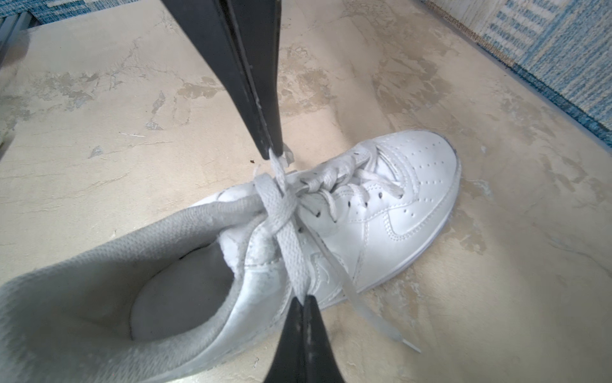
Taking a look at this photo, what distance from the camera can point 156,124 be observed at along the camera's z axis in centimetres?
28.0

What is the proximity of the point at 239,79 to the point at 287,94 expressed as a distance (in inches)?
8.67

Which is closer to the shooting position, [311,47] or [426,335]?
[426,335]

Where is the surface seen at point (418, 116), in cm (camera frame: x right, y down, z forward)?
(13.9, -8.1, 26.0)

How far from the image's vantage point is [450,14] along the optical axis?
0.372m

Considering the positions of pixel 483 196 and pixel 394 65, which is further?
pixel 394 65

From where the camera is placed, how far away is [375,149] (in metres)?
0.149

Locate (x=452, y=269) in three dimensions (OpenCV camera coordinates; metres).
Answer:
(0.127, 0.064, 0.182)

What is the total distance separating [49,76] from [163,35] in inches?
7.27

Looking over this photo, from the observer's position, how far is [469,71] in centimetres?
29.1

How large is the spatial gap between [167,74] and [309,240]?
1.156 ft

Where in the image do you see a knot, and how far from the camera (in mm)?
(278, 205), 93 mm

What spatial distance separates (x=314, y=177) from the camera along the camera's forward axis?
121mm

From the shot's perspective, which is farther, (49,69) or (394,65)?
(49,69)

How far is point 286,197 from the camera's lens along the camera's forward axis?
9.6cm

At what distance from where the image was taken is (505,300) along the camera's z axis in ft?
0.558

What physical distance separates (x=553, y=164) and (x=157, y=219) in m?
0.411

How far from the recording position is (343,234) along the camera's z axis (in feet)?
0.426
